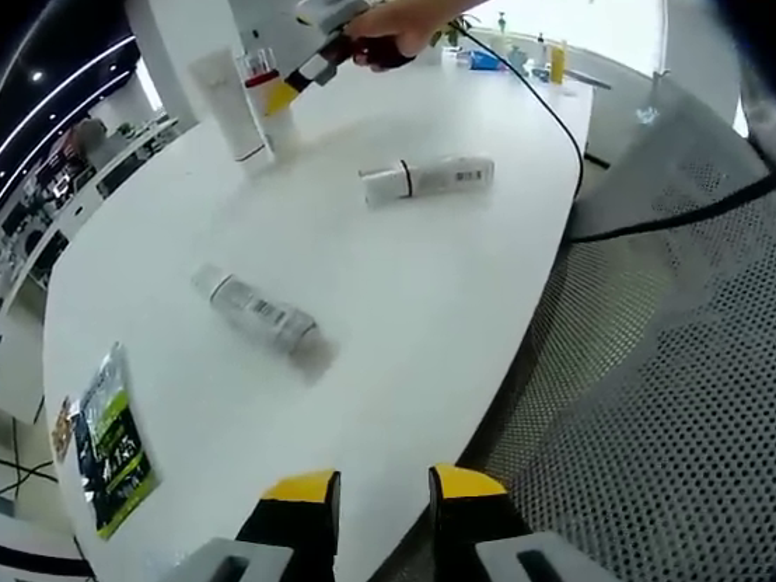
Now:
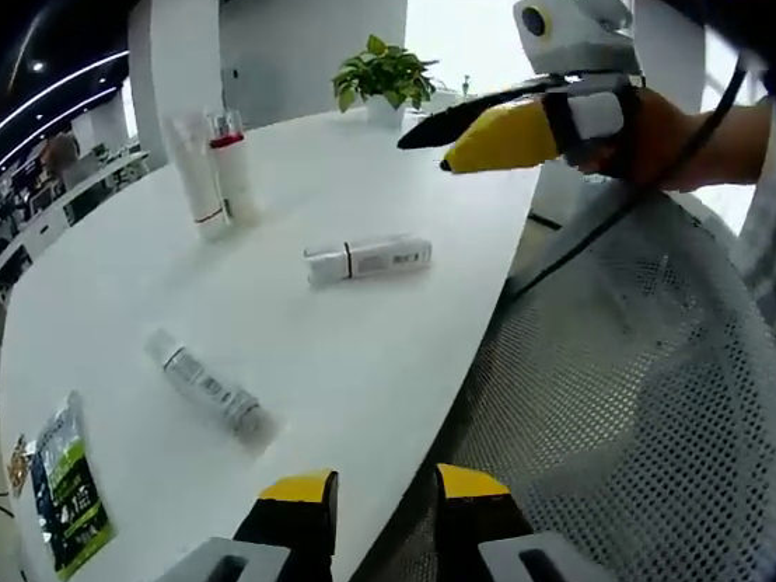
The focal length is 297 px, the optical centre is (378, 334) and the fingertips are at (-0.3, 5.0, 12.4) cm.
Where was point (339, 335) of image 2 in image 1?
[403, 252]
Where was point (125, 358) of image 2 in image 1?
[169, 296]
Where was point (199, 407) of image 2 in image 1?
[250, 333]
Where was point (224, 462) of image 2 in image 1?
[278, 390]
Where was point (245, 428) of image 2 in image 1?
[301, 351]
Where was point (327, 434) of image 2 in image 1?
[391, 356]
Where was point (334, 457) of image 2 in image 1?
[393, 387]
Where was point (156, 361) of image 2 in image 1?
[202, 293]
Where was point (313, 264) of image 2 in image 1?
[369, 183]
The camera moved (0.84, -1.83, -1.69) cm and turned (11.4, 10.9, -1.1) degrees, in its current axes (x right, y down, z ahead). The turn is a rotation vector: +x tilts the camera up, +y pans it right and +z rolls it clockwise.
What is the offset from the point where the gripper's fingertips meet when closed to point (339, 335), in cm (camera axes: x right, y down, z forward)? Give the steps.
In image 1: (403, 252)
Lens distortion: too large to triangulate
Depth ≈ 23.2 cm
Right of the camera = (x - centre x) · depth / focal length = (339 - 378) · 23.2 / 297 = -3.0 cm
Down from the camera = (y - centre y) · depth / focal length = (335 - 334) · 23.2 / 297 = 0.1 cm
Offset = (right, down, depth) - fingertips = (-3.0, 0.1, 23.2) - (-0.3, 5.0, 12.4) = (-2.7, -4.9, 10.8) cm
Is that point where the fingertips would close? no
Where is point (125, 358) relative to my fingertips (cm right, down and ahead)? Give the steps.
In image 1: (169, 296)
Lens distortion: too large to triangulate
Depth ≈ 20.8 cm
Right of the camera ≈ -24.6 cm
Down from the camera ≈ 2.3 cm
Offset = (right, down, depth) - fingertips = (-24.6, 2.3, 20.8) - (-0.3, 5.0, 12.4) = (-24.3, -2.7, 8.4) cm
Is that point where the fingertips would close? no
